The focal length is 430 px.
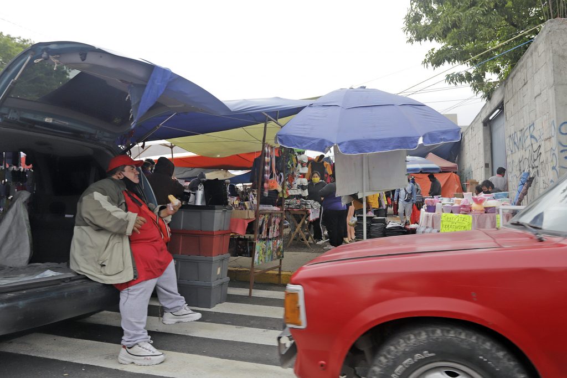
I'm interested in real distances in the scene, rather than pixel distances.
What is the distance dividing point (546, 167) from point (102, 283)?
7.46m

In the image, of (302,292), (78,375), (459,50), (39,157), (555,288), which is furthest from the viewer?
(459,50)

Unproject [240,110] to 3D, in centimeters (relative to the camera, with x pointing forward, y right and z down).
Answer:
(588, -58, -106)

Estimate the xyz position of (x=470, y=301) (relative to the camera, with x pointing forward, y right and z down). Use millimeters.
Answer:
(2150, 929, 559)

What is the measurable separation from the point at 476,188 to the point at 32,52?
9304mm

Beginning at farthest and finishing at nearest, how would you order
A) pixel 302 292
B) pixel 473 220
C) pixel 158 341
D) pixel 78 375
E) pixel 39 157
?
pixel 473 220 → pixel 39 157 → pixel 158 341 → pixel 78 375 → pixel 302 292

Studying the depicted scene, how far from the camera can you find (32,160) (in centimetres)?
544

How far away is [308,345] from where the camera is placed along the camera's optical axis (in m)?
2.42

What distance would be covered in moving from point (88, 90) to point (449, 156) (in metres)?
24.6

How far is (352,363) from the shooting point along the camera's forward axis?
251 centimetres

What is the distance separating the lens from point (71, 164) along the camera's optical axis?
5352 mm

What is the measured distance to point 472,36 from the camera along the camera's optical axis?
1253 cm

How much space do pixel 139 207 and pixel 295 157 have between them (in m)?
4.76

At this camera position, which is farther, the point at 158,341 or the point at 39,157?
the point at 39,157

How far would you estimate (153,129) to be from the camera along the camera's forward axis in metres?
6.15

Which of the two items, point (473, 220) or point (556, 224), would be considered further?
point (473, 220)

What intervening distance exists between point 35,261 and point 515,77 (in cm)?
995

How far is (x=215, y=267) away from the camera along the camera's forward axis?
5.59m

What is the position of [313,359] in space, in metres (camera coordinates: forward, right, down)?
(2.41, 0.17, 0.95)

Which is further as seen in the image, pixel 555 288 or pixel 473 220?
pixel 473 220

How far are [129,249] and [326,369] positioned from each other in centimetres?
254

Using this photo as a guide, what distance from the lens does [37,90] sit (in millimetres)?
4160

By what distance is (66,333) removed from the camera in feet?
15.5
